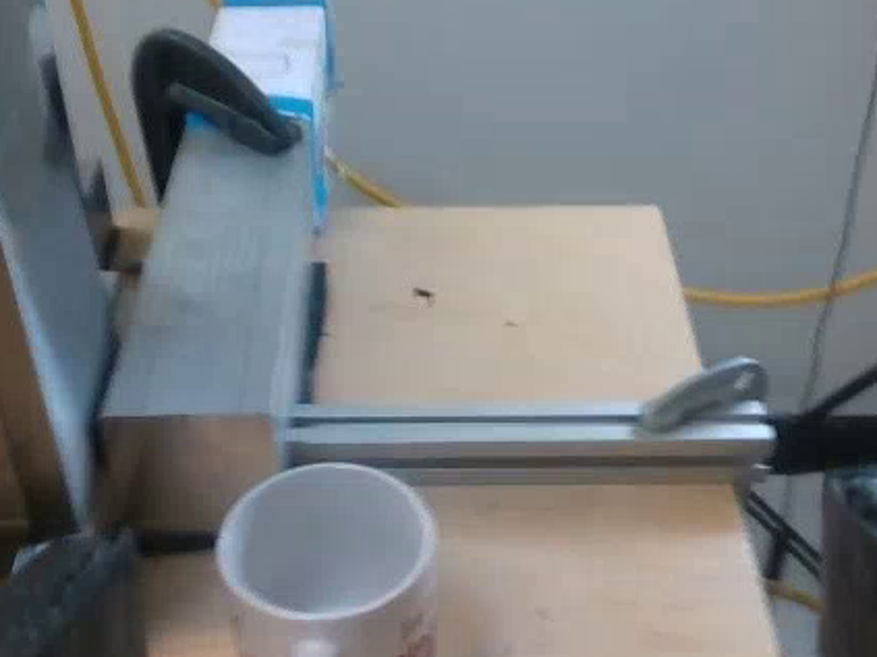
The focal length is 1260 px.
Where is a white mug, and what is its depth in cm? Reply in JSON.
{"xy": [328, 548], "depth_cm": 51.2}
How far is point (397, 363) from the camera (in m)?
0.69
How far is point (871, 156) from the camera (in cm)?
141.2
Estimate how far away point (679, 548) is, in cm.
58.5
